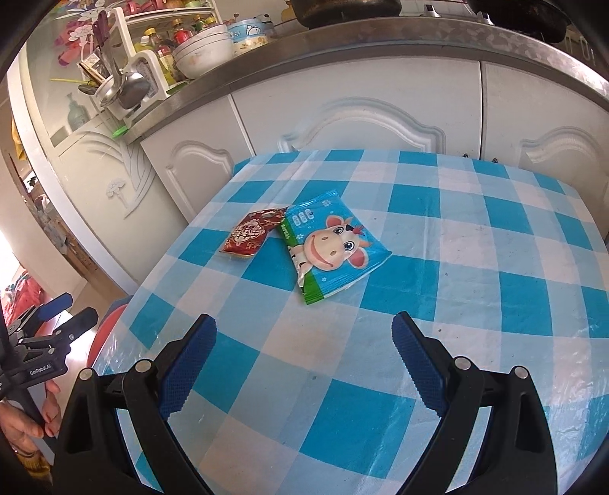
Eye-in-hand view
Work out how far the blue-checked table at (475,289) is from the camera's viewpoint. No need to be exact. 6 inches
What's the depth of the red snack wrapper at (254,236) in this frame? No need to be exact. 9 inches
Would you say the cartoon cow at (332,253) lies more than 4 inches from where the camera is? Write 1 for yes and 0 for no. 1
Of the two, the point at (472,122) and the point at (356,410), which one is farther back? the point at (472,122)
How much extra distance from the camera does the point at (471,104) have compared with the point at (417,396)? No need to be exact. 4 inches
From the camera's point of view, how much farther is the point at (240,203) than the point at (321,305)? No need to be exact. 6 inches
